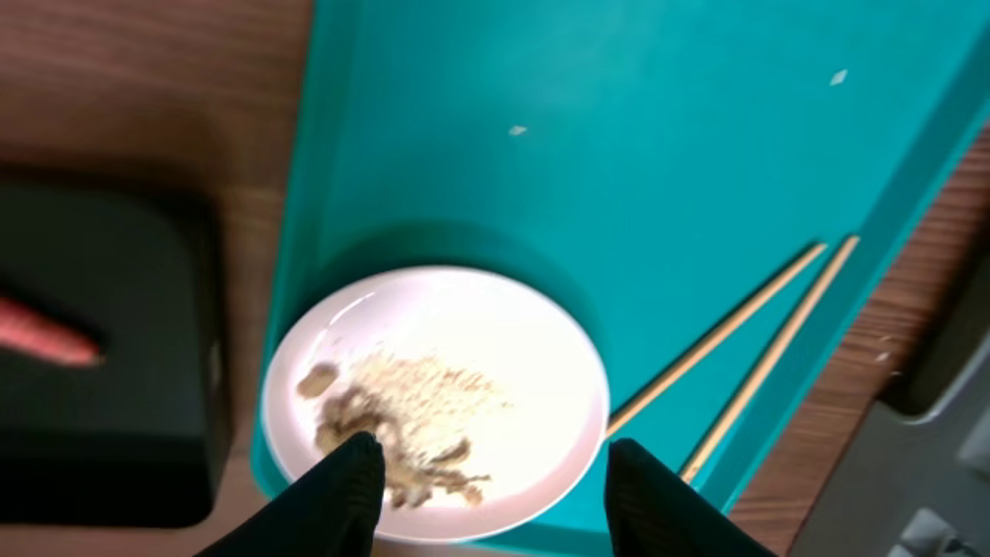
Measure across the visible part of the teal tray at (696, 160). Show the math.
Actual span ≈ 30.4 cm
Opposite edges: (290, 171), (890, 261)
Span in pixels = sqrt((890 - 290)^2 + (261 - 171)^2) = 607 px
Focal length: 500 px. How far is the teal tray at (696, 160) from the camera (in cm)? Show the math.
Distance from the camera = focal length * actual span / span in pixels = 500 * 30.4 / 607 = 25.0 cm
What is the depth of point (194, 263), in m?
0.224
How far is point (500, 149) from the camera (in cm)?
23.7
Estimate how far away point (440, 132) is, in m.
0.231
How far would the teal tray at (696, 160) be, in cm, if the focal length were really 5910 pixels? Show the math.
Distance from the camera = focal length * actual span / span in pixels = 5910 * 30.4 / 607 = 296.0 cm
